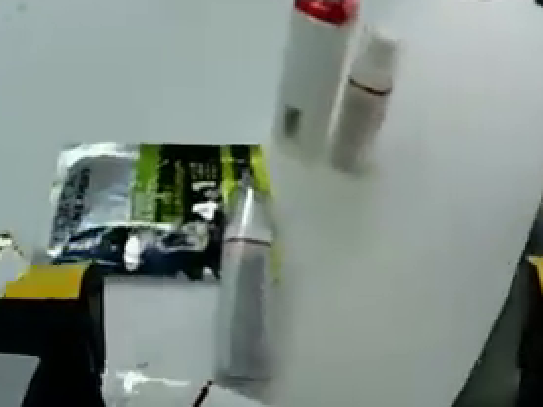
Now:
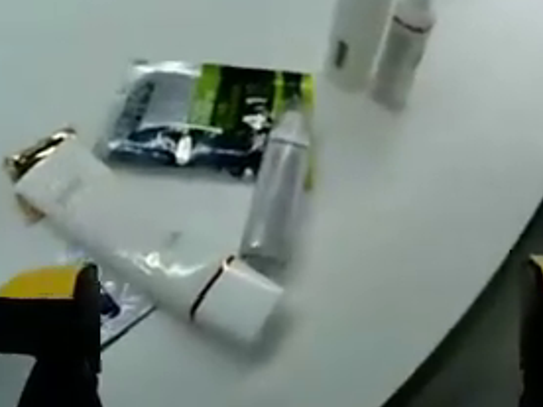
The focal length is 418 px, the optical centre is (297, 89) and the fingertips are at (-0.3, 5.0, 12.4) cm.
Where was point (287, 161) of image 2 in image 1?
[250, 264]
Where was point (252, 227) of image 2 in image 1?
[224, 345]
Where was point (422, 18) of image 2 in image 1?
[381, 80]
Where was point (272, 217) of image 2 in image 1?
[243, 333]
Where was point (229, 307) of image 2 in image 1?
out of view
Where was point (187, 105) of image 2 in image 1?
[128, 196]
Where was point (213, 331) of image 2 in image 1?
out of view
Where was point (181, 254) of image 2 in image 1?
[156, 375]
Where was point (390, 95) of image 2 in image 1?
[351, 161]
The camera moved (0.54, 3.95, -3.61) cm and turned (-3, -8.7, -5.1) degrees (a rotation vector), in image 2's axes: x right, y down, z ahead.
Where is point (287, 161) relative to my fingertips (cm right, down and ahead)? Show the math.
In image 1: (250, 264)
Lens distortion: too large to triangulate
Depth ≈ 25.8 cm
Right of the camera = (x - centre x) * depth / focal length = (287 - 297) * 25.8 / 418 = -0.6 cm
Down from the camera = (y - centre y) * depth / focal length = (161 - 89) * 25.8 / 418 = 4.4 cm
From the fingertips = (right, down, depth) - fingertips = (-0.6, 4.4, 25.8) - (-0.3, 5.0, 12.4) = (-0.3, -0.6, 13.4) cm
Between the fingers? no
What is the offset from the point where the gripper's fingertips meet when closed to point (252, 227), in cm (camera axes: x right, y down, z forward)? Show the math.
In image 1: (224, 345)
Lens distortion: too large to triangulate
Depth ≈ 22.5 cm
Right of the camera ≈ -2.5 cm
Down from the camera ≈ 7.7 cm
From the fingertips = (right, down, depth) - fingertips = (-2.5, 7.7, 22.5) - (-0.3, 5.0, 12.4) = (-2.2, 2.7, 10.1) cm
Between the fingers? no
